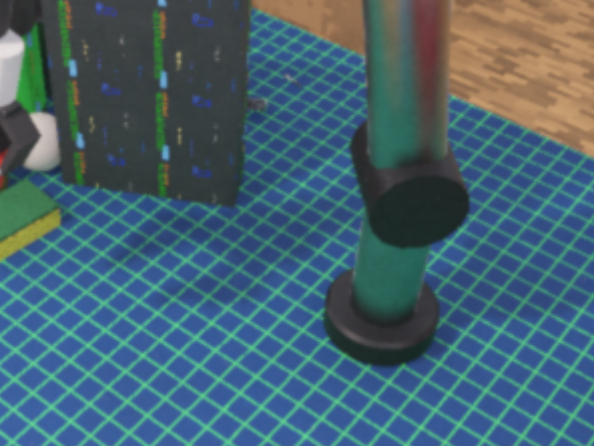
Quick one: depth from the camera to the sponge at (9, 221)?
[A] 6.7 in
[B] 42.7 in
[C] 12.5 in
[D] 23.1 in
B
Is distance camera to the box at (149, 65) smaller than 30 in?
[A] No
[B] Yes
A
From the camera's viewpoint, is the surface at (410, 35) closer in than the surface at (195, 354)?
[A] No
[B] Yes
B
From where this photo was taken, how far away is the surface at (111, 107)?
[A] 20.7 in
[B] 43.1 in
B
